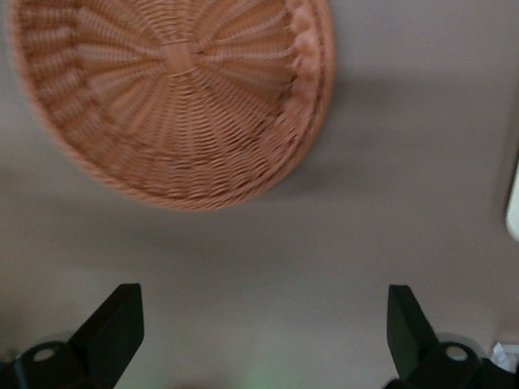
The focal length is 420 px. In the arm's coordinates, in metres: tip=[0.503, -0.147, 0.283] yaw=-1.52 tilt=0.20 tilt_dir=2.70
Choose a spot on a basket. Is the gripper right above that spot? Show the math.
Basket: pixel (173, 42)
Going straight down, the gripper lands at: (307, 130)
Error right in the picture ≈ -0.131 m
Error up in the picture ≈ 0.075 m
Picture right, in the arm's axes = (cos(yaw), sin(yaw)) = (cos(-1.52), sin(-1.52)) = (0.051, -0.999)
Picture up, in the arm's axes = (-sin(yaw), cos(yaw)) = (0.999, 0.051)
Move = error right * picture right + error up * picture up = -0.131 * (0.051, -0.999) + 0.075 * (0.999, 0.051) = (0.068, 0.135) m
Goal = tip + move = (0.503, -0.147) + (0.068, 0.135) = (0.571, -0.012) m
Distance to move = sqrt(0.068^2 + 0.135^2) = 0.151 m
Lined up (within 0.02 m)? 0.151 >= 0.02, so no
